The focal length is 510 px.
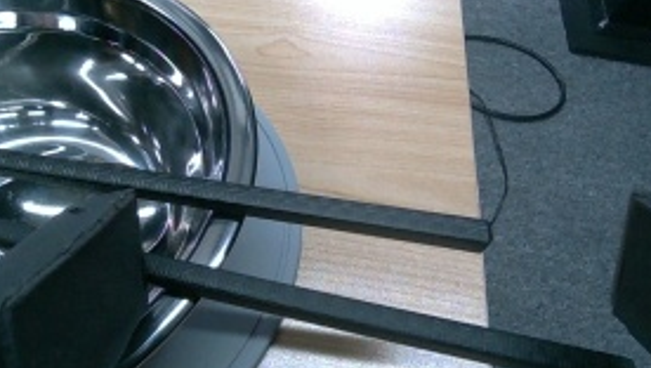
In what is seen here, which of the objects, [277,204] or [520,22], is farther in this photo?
[520,22]

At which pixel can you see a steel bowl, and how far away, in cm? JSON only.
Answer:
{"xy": [45, 100], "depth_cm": 16.5}

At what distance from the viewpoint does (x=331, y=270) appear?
0.533ft

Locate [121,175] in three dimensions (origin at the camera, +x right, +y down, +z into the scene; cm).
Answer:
(-4.0, -0.2, 10.2)

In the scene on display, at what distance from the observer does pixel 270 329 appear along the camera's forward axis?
0.485 ft

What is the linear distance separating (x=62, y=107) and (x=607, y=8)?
1366 mm

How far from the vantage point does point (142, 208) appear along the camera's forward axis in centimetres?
14.9

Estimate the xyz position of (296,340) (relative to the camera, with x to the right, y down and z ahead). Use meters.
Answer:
(-0.008, 0.046, 0.150)

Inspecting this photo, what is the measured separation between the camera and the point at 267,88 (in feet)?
0.658

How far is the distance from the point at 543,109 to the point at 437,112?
97.4cm

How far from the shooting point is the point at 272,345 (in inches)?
5.85

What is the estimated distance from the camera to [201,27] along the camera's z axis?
0.144 m

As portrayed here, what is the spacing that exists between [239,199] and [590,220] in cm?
97.4

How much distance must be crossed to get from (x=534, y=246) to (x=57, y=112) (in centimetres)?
87.5

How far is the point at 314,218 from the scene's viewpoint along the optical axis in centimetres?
10.9

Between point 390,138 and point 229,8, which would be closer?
point 390,138

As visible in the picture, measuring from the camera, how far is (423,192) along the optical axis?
0.182m

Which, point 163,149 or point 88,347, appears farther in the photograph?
point 163,149
